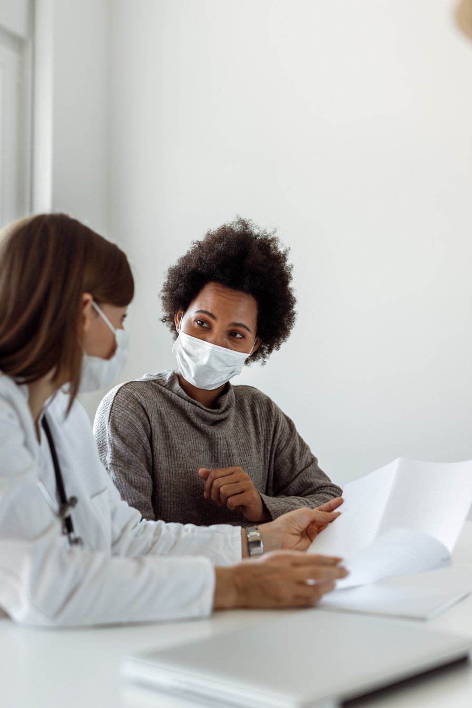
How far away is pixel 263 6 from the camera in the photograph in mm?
3109

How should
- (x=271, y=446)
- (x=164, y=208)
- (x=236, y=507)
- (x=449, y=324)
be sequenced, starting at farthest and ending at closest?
1. (x=164, y=208)
2. (x=449, y=324)
3. (x=271, y=446)
4. (x=236, y=507)

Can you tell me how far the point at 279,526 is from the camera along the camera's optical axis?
1.20 metres

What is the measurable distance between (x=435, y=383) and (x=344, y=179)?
882mm

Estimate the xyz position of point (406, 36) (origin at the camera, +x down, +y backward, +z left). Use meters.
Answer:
(-1.22, -2.81, -0.65)

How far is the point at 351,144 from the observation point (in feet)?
9.57

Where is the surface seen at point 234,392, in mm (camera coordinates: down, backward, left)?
(97, -1863, 3)

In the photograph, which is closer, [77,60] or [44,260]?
[44,260]

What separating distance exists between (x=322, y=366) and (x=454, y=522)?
1.95 m

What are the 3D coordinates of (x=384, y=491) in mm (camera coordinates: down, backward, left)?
(224, -1196, -242)

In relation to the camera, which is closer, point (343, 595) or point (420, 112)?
point (343, 595)

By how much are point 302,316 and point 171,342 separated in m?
0.62

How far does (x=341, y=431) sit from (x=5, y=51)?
6.63 feet

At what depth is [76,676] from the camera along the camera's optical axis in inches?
25.4

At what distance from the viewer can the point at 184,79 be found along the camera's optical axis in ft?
10.8

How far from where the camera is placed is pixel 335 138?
2947 mm

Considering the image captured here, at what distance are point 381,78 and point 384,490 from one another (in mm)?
2127

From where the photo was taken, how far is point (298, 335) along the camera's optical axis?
2.97 meters

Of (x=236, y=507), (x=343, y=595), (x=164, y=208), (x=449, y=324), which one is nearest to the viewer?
(x=343, y=595)

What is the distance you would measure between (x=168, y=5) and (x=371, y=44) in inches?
39.3

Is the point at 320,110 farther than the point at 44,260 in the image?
Yes

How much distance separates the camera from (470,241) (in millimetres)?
2691

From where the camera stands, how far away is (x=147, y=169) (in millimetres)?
3352
